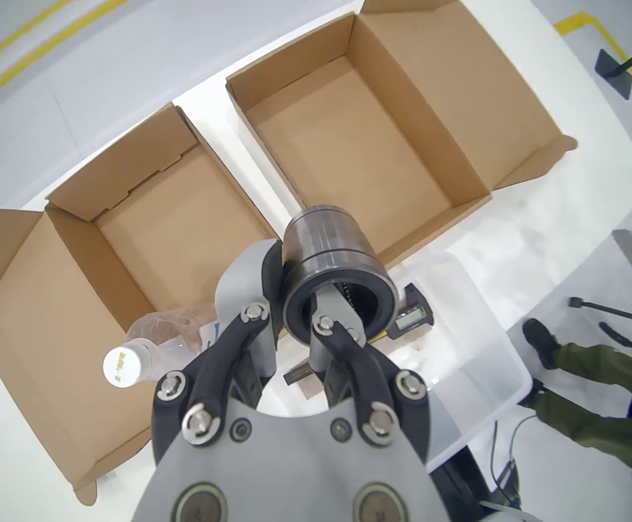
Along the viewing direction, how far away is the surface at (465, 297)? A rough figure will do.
284 millimetres
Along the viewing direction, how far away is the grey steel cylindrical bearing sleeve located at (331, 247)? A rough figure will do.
119 millimetres
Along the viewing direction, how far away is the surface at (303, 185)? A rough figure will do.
356 millimetres
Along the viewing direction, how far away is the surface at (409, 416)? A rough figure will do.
66 millimetres
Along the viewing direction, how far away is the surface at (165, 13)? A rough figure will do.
1196 millimetres
